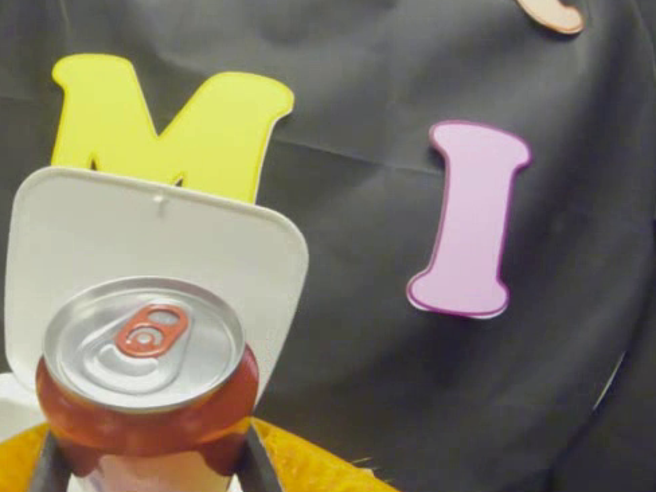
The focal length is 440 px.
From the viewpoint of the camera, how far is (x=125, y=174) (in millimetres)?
518

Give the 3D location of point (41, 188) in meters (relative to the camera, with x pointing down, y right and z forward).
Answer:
(-0.039, -0.167, 0.211)

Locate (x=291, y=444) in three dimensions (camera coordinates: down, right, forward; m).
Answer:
(0.071, -0.007, 0.124)

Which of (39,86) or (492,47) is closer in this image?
(39,86)

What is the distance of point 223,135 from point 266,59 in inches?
5.53

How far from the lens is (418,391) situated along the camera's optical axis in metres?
0.625

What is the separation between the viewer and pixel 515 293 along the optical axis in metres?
0.613

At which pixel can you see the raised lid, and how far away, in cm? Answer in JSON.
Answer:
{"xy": [159, 235], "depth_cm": 23.5}

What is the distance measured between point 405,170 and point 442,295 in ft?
0.641

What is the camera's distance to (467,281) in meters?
0.583

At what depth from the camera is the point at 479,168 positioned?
0.579m

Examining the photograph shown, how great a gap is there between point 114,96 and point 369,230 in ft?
1.322

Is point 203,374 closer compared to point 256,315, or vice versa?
point 203,374

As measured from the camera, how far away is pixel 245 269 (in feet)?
0.811

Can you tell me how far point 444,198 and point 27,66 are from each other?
0.639 meters

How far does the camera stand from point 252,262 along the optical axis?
24.6 centimetres

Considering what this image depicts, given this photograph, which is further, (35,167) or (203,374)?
(35,167)

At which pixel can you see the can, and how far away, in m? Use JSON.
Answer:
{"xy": [145, 397], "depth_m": 0.087}

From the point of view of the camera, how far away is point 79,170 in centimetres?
21.4
